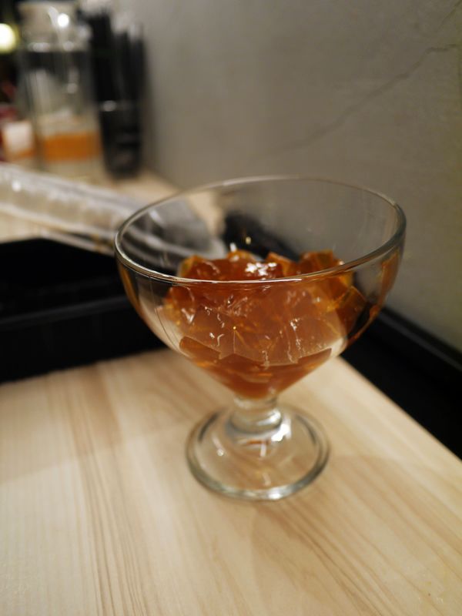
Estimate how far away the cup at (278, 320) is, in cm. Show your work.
Edge pixels: (262, 176), (262, 499)
True span: about 12.5 cm
Span in pixels = 499 - 176 = 323 px
Focal length: about 500 px
Distance from the camera = focal length * true span / span in pixels = 500 * 12.5 / 323 = 19.3 cm
